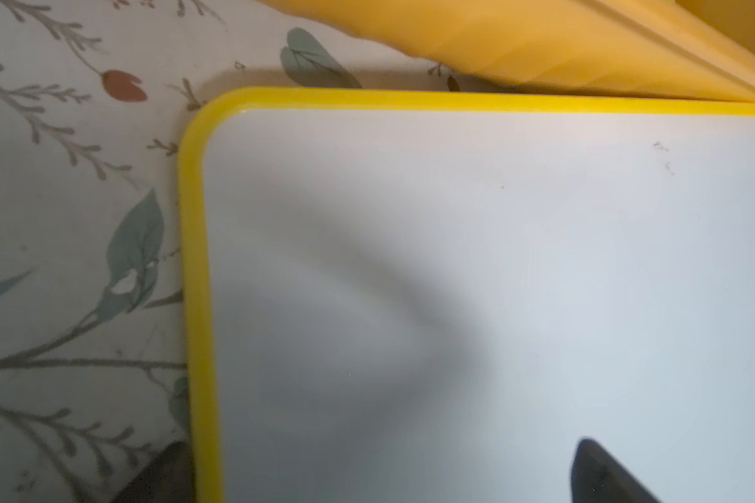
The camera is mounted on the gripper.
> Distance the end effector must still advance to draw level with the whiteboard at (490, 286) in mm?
around 43 mm
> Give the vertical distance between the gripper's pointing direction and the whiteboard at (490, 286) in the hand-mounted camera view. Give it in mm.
up 14 mm
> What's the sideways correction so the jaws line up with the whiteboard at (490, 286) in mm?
right 32 mm
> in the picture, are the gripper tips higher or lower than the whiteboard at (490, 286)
lower
